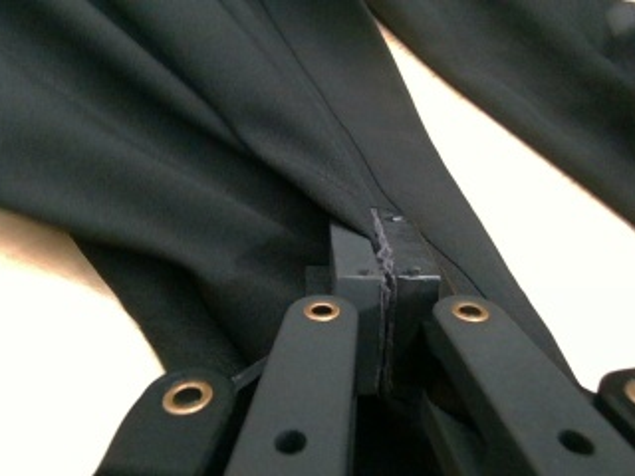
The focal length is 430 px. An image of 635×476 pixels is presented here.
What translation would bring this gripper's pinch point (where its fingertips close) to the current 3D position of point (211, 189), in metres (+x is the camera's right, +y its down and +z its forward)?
(-0.043, -0.016, 0.015)

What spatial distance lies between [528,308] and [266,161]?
0.323 ft

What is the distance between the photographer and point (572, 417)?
50 mm

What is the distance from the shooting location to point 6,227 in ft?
0.361

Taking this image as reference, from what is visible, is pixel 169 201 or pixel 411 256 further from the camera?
pixel 169 201

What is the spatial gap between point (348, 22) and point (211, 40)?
0.237ft

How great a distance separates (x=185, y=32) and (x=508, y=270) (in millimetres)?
134

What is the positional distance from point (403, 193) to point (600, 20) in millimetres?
145

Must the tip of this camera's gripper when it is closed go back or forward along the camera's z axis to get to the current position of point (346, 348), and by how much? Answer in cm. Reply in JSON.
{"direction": "back", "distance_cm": 4.6}

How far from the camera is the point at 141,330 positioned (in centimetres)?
10.9

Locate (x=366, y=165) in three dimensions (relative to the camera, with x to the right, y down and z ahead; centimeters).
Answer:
(1.9, -2.8, 16.4)

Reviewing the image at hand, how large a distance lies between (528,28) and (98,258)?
0.697ft

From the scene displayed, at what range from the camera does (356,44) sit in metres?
0.184

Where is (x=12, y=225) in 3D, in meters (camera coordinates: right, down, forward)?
(-0.078, -0.003, 0.111)

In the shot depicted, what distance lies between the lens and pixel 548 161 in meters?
0.195

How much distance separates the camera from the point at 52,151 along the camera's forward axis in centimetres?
11.4

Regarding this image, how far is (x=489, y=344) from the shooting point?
0.211 ft

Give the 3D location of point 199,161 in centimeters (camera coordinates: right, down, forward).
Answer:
(-3.7, -2.4, 13.6)

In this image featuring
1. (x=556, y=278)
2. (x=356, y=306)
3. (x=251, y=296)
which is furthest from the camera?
(x=556, y=278)

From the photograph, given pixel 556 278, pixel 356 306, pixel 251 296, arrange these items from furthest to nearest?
1. pixel 556 278
2. pixel 251 296
3. pixel 356 306

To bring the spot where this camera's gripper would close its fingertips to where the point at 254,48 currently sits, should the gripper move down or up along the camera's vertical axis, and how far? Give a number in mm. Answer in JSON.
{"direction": "up", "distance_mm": 65}

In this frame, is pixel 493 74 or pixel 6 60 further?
pixel 493 74

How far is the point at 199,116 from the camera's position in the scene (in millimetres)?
135

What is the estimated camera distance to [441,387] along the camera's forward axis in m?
0.076

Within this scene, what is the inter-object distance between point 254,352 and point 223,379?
0.052 metres

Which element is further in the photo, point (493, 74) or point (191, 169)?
point (493, 74)

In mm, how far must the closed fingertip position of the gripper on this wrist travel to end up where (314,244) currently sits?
23
